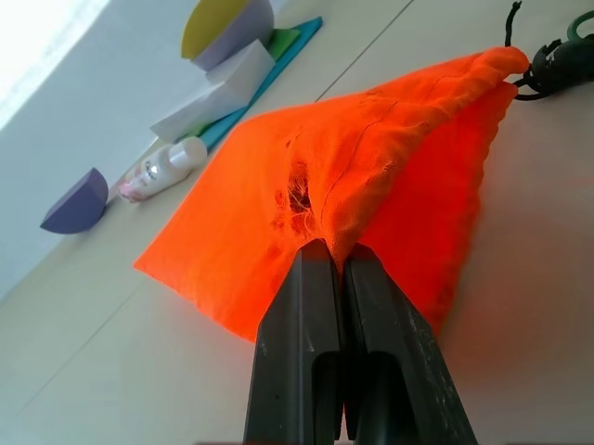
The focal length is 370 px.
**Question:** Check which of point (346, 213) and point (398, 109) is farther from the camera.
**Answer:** Point (398, 109)

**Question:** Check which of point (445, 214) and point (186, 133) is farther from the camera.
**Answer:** Point (186, 133)

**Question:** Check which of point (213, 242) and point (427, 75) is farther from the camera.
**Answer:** Point (213, 242)

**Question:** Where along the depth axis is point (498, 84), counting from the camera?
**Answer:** Roughly 4.9 inches

